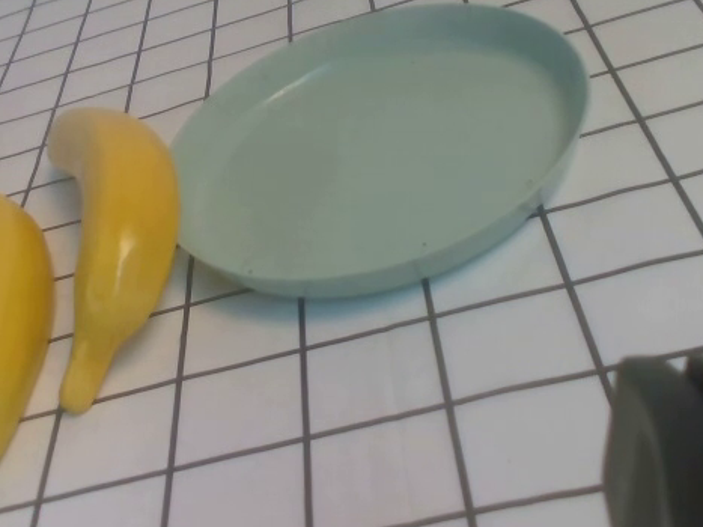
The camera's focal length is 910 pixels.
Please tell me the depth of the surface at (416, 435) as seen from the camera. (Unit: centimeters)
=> The surface at (416, 435) sits 29.8cm from the camera.
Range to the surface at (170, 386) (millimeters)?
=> The range from the camera to the surface at (170, 386) is 348mm.
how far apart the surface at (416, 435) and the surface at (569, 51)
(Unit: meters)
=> Taking depth into account, the surface at (416, 435) and the surface at (569, 51) are 0.206m apart.
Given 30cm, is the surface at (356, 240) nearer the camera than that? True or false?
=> False.
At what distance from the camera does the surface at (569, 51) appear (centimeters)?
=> Relative to the camera, the surface at (569, 51) sits at a depth of 41.5cm.
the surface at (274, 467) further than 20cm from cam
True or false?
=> True.
